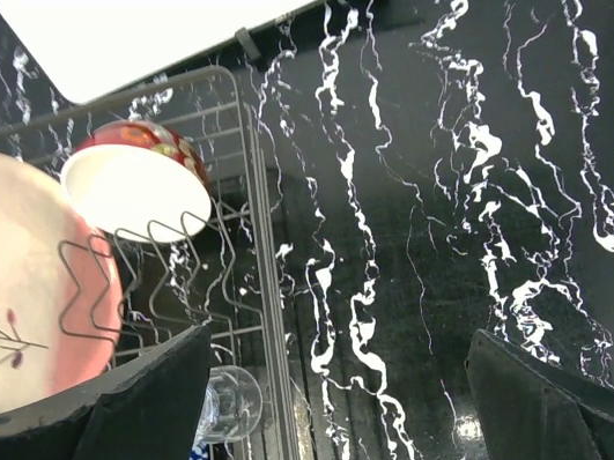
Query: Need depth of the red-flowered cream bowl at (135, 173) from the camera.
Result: approximately 35.4 centimetres
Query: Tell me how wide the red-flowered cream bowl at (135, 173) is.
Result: approximately 11.3 centimetres
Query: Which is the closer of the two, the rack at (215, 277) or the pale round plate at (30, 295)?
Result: the pale round plate
